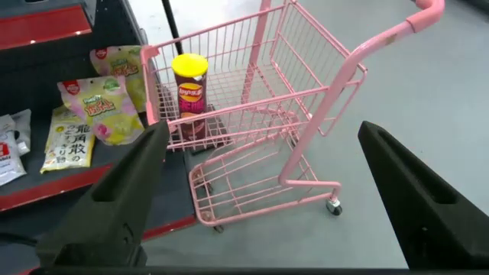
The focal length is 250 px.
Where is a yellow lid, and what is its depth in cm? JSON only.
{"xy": [189, 63], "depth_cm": 48.7}
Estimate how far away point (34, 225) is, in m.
1.013
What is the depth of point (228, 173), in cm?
123.4
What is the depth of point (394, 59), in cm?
180.5
